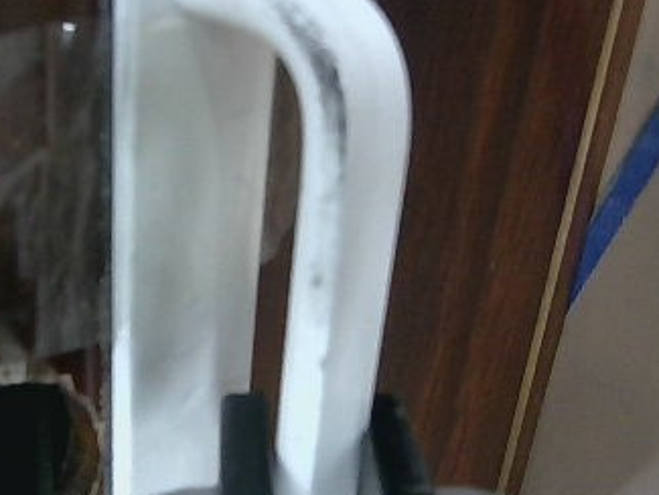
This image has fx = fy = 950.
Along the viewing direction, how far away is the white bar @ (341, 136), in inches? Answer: Looks like 4.5 in.
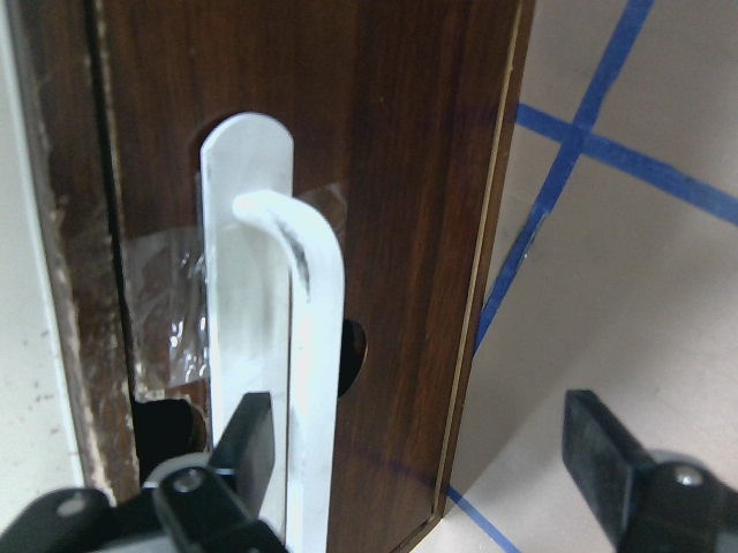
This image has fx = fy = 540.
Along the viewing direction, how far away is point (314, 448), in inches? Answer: Looks like 6.3 in.
